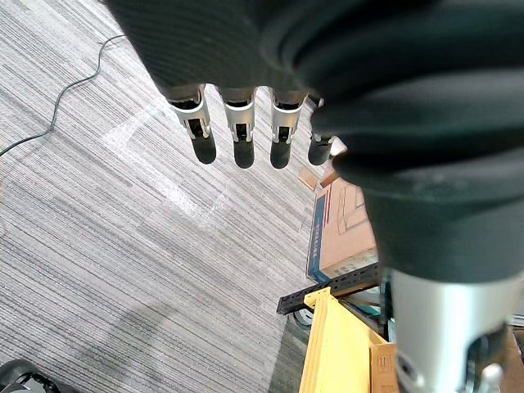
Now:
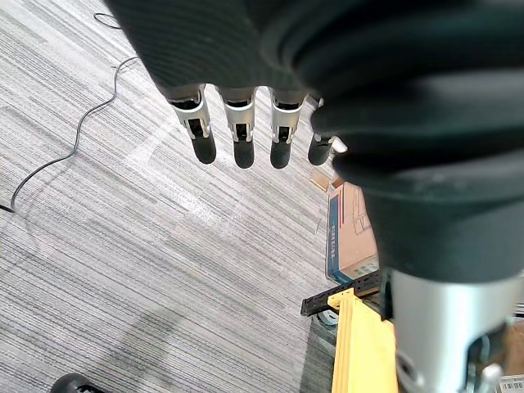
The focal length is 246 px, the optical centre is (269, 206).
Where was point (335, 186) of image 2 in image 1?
[323, 185]
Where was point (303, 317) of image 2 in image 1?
[278, 315]
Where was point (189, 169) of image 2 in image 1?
[171, 154]
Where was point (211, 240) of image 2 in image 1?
[188, 230]
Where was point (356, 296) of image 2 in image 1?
[332, 296]
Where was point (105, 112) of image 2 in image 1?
[85, 88]
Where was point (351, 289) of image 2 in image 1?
[328, 288]
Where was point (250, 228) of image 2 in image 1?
[231, 220]
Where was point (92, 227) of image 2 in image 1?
[57, 205]
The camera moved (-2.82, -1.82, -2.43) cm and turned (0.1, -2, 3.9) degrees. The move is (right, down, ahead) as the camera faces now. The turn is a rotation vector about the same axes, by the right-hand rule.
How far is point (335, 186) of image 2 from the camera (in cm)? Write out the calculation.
Match in image 1: (323, 185)
Lens distortion: small
With the camera's turn undone = (323, 185) rotated by (-0.1, 2, -3.9) degrees = (331, 181)
Shift in y = 181 - 186 = -5 px, too small to triangulate
Depth ≈ 123.4 cm
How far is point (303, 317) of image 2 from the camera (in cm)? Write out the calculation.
Match in image 1: (278, 315)
Lens distortion: small
With the camera's turn undone = (278, 315) rotated by (-0.1, 2, -3.9) degrees = (294, 315)
Shift in x = 294 - 303 = -9 px, too small to triangulate
Depth ≈ 77.6 cm
